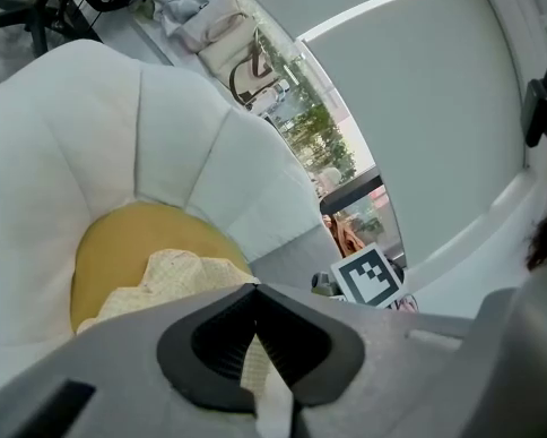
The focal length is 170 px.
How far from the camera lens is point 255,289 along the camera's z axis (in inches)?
4.02

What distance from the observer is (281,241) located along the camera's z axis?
52.1cm

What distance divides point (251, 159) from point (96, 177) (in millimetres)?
371

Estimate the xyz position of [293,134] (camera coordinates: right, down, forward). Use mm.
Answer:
(171, -682, 1284)

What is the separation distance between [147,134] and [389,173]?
108.1cm

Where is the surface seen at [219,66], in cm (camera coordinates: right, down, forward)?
(-17.7, -53.5, 44.4)

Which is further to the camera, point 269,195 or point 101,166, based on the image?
point 269,195

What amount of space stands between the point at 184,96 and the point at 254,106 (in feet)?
1.299

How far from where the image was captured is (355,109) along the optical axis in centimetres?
69.3

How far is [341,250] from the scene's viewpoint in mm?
900

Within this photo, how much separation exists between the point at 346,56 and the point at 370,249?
89.2 centimetres

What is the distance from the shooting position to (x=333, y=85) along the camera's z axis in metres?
0.641

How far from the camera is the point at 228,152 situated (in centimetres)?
41.4

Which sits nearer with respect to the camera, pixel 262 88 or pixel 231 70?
pixel 231 70

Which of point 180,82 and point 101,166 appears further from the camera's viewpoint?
point 180,82

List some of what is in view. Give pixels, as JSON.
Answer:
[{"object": "checked fabric", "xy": [175, 277]}]

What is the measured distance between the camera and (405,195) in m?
0.923

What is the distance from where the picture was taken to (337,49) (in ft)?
1.792
